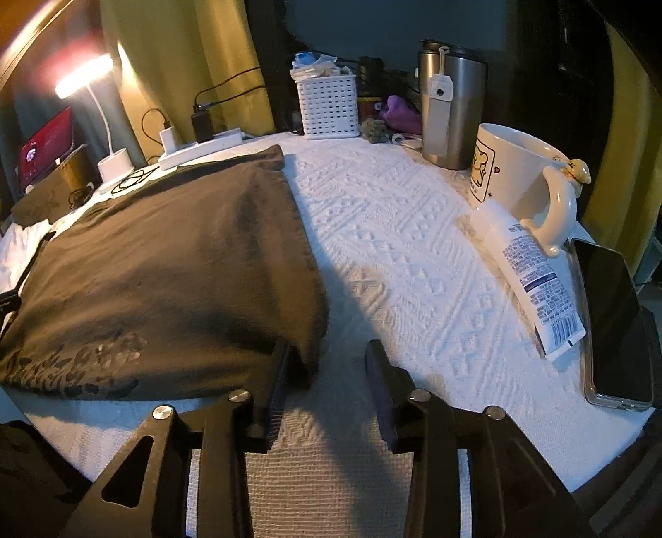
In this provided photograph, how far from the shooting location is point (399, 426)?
6.8 cm

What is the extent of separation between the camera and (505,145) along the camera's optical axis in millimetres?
142

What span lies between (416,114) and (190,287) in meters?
0.40

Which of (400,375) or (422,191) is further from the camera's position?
(422,191)

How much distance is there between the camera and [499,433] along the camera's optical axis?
5.4 centimetres

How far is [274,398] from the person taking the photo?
0.253ft

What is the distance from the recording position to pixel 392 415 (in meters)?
0.07

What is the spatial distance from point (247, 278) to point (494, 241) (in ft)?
0.56

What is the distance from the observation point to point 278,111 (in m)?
0.43

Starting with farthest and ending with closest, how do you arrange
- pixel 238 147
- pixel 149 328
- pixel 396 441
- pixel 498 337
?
pixel 238 147 > pixel 149 328 > pixel 498 337 > pixel 396 441

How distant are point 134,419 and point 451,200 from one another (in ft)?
1.03

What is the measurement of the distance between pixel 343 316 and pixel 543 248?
0.507 ft

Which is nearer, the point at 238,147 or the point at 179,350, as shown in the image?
the point at 179,350

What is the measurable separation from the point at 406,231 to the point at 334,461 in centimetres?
16.7

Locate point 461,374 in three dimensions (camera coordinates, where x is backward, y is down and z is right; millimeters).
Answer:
(-113, 46, 68)

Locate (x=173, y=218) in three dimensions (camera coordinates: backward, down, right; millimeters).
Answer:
(-237, -73, -172)

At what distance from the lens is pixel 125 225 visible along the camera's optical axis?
252 mm

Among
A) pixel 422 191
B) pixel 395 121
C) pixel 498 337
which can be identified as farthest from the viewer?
pixel 395 121

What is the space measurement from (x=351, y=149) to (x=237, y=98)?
288mm

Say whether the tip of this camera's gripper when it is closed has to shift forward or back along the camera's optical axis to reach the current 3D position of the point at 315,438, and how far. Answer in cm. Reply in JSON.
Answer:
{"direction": "back", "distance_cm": 2.6}

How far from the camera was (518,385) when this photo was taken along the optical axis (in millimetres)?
101

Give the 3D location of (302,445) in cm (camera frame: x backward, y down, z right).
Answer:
(-10.1, 7.4, -1.2)

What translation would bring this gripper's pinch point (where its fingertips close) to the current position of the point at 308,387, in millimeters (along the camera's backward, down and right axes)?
(9, 15, -11)

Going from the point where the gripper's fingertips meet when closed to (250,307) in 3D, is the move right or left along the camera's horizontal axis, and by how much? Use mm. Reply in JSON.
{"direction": "left", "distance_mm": 47}

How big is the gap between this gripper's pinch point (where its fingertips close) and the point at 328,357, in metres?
0.003

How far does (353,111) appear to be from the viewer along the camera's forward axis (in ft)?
1.15

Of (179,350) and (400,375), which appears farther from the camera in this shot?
(179,350)
